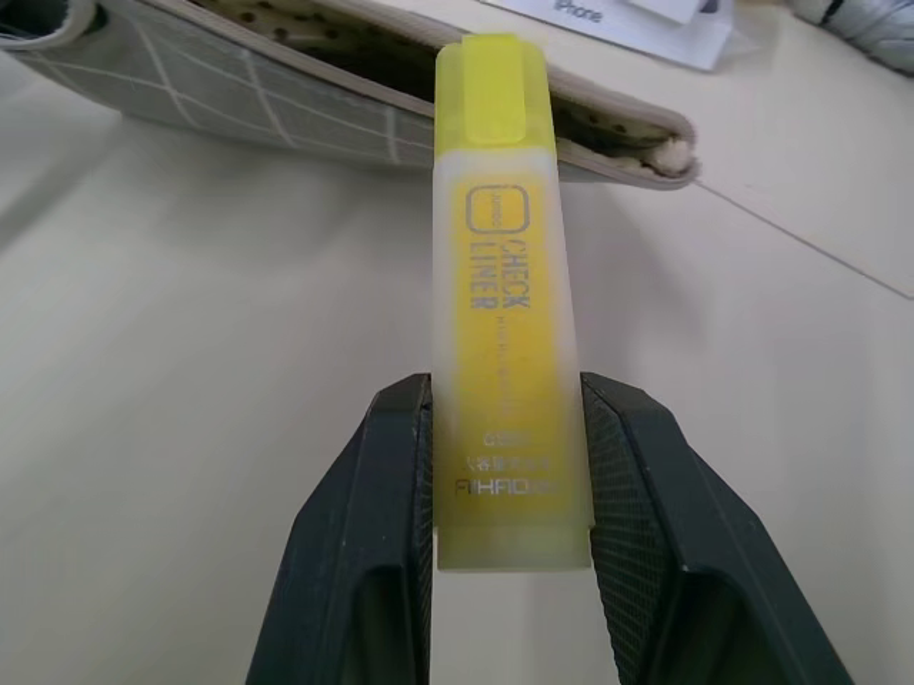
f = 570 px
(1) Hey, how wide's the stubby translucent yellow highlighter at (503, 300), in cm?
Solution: It's about 2.3 centimeters across.
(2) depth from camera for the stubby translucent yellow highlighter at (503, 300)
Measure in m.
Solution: Estimated at 0.095 meters.
